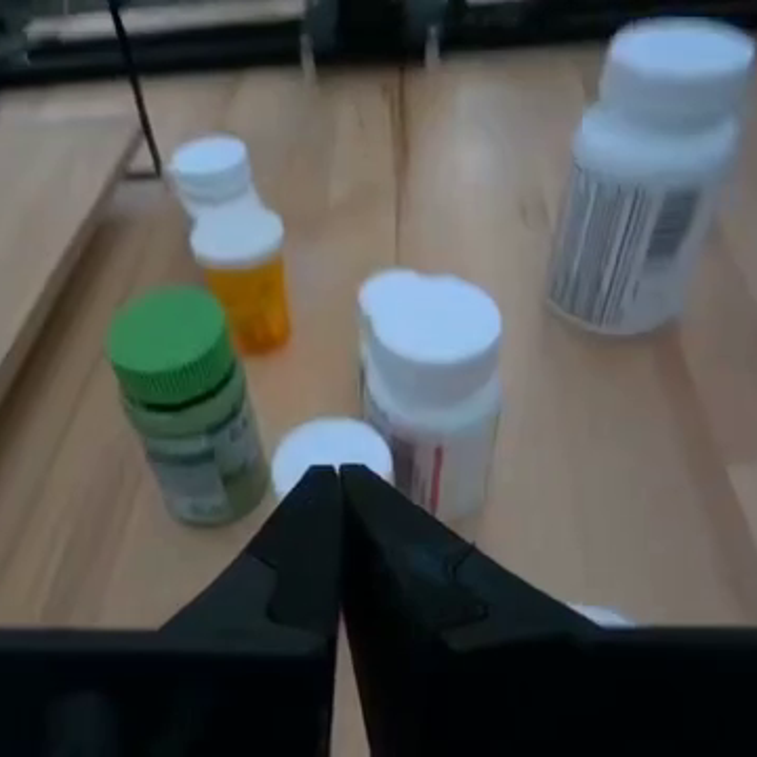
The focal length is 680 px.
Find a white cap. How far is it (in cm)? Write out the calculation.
Location: (333, 440)
Endpoints: (271, 462), (385, 444)
Size in the image = √((385 - 271)² + (462 - 444)²) = 115 px
Real size ≈ 3.7 cm
Distance from the camera = focal length · real size / size in the image = 680 · 3.7 / 115 = 21.9 cm
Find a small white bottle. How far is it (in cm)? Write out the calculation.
Location: (655, 139)
Endpoints: (573, 147), (716, 197)
Size in the image = √((716 - 573)² + (197 - 147)²) = 151 px
Real size ≈ 6.2 cm
Distance from the camera = focal length · real size / size in the image = 680 · 6.2 / 151 = 27.9 cm
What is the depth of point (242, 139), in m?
0.535
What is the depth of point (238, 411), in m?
0.262
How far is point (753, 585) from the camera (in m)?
0.251
